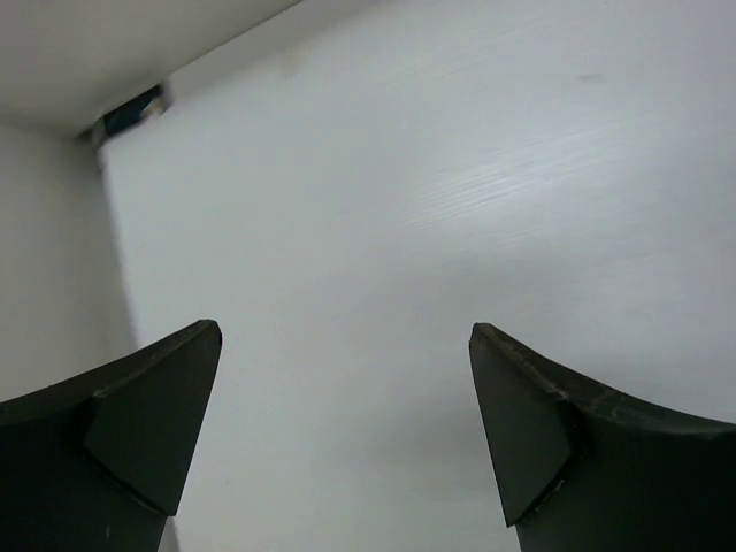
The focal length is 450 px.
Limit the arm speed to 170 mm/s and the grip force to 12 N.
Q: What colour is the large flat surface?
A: White
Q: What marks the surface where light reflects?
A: Faint, fine parallel streaks show in the reflection.
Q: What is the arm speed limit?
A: 170 mm/s
Q: In the actual world, the spot at (x=128, y=113) is how far from the point at (x=171, y=534)?
A: 47 cm
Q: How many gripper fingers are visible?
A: Two fingers.
